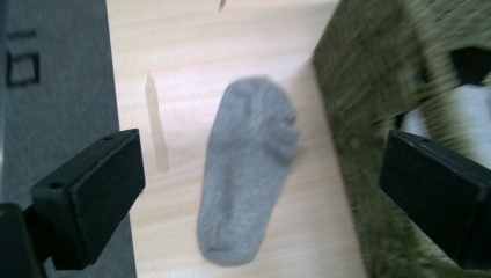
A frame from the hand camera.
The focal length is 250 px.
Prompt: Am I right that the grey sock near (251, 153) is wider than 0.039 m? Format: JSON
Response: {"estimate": true}

